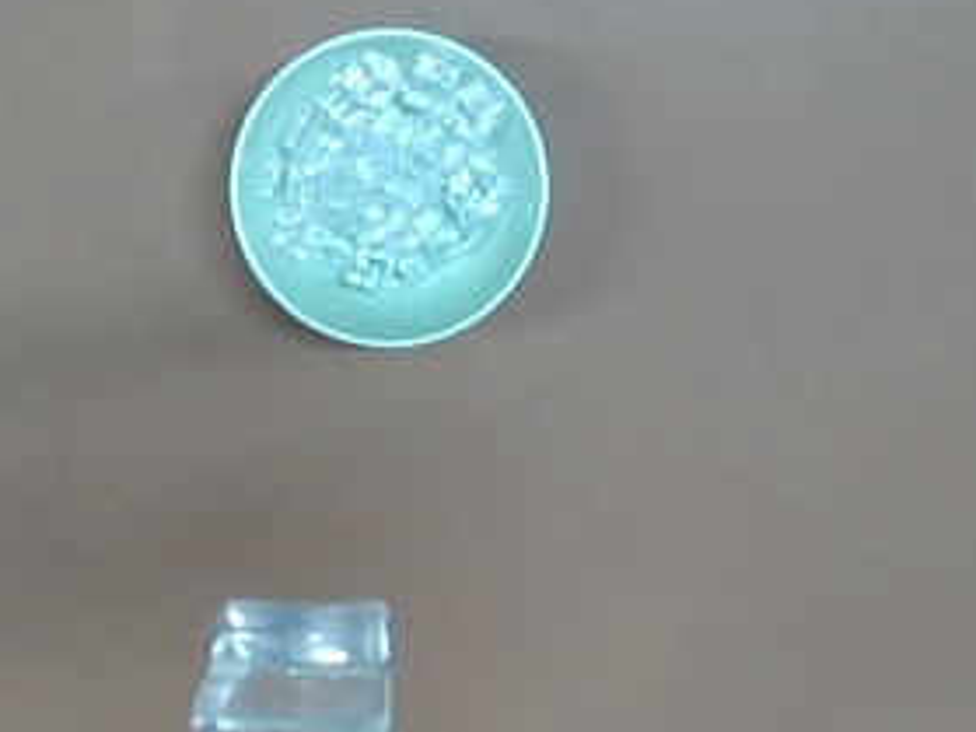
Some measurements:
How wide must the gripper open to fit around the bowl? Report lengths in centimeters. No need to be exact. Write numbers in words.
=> Fourteen centimetres.
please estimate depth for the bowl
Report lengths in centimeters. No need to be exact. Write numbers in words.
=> Sixty centimetres.
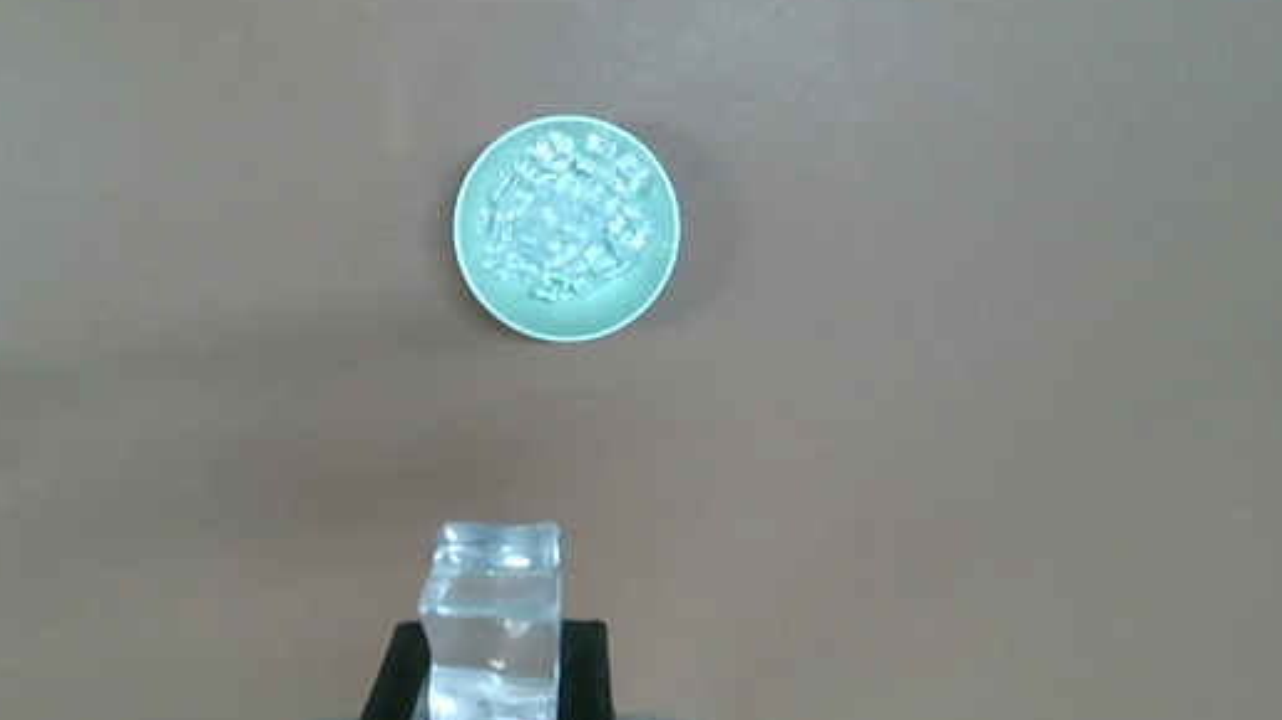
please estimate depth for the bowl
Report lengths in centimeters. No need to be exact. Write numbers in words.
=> Sixty centimetres.
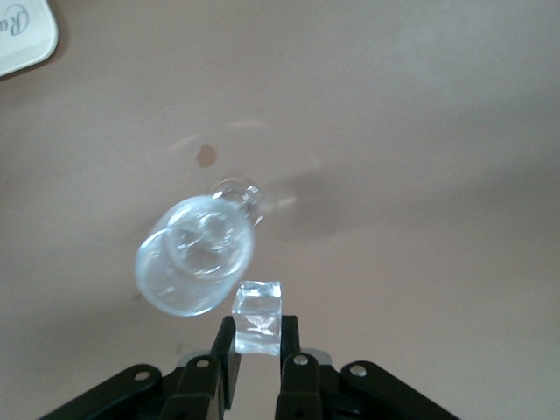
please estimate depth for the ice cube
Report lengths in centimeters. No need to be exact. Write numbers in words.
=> Fifteen centimetres.
